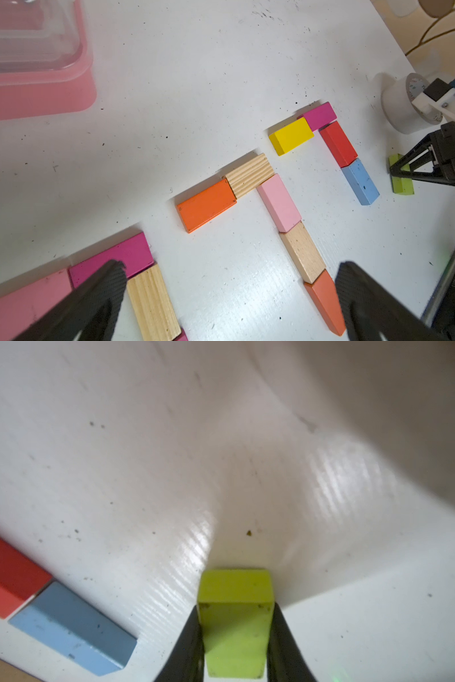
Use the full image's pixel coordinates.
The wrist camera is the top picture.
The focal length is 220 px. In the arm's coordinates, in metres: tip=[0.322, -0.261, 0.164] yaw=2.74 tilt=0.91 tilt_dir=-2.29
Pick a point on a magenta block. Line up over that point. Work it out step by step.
Magenta block: at (122, 254)
Going straight down, the gripper lands at: (179, 255)
Error right in the image ≈ -0.051 m
Error up in the image ≈ 0.002 m
Image right, in the arm's axes = (cos(yaw), sin(yaw)) = (cos(2.74), sin(2.74)) = (-0.920, 0.391)
Image up, in the arm's axes = (-sin(yaw), cos(yaw)) = (-0.391, -0.920)
Move = error right * image right + error up * image up = -0.051 * (-0.920, 0.391) + 0.002 * (-0.391, -0.920) = (0.046, -0.022) m
Target = tip + move = (0.322, -0.261) + (0.046, -0.022) = (0.368, -0.283) m
Distance to move = sqrt(0.046^2 + (-0.022)^2) = 0.051 m
Lined up before moving (within 0.02 m)? 0.051 >= 0.02, so no
